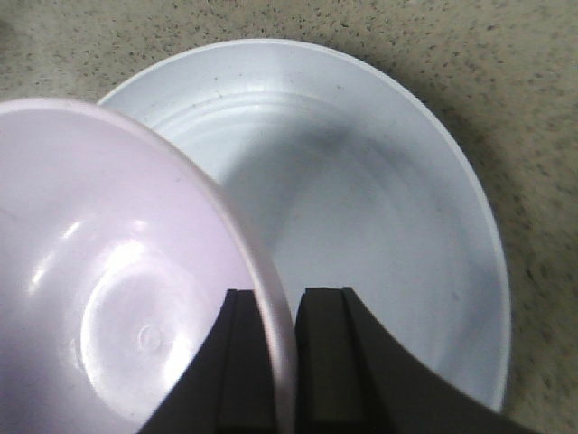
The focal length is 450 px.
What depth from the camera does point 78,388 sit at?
0.154 m

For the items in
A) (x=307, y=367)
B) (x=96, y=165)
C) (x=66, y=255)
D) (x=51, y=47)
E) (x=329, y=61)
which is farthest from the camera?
(x=51, y=47)

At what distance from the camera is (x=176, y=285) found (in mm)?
152

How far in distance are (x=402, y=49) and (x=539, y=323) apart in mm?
135

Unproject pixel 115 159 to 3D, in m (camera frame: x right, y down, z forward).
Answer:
(-0.050, -0.013, 0.128)

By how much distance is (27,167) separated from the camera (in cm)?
13.4

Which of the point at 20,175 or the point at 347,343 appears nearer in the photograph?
the point at 347,343

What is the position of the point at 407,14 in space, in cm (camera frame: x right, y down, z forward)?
(5.7, -9.3, 22.2)

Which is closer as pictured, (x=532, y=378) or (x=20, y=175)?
(x=20, y=175)

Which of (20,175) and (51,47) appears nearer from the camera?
(20,175)

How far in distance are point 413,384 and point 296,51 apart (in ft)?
0.532

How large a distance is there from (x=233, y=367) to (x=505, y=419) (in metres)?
0.045

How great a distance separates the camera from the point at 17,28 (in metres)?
0.309

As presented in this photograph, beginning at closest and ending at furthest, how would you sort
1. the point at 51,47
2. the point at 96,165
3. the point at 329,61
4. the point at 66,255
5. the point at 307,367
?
1. the point at 307,367
2. the point at 96,165
3. the point at 66,255
4. the point at 329,61
5. the point at 51,47

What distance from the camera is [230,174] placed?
218 mm

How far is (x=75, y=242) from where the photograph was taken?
6.14 inches

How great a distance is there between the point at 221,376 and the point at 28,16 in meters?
0.327

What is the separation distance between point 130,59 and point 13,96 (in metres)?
0.085

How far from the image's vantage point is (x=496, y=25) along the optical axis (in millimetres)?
208

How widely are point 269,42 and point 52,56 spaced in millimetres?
169

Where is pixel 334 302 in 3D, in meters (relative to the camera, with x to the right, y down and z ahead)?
(0.010, 0.024, 0.108)

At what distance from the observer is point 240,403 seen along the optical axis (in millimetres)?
74

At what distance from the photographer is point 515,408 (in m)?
0.165
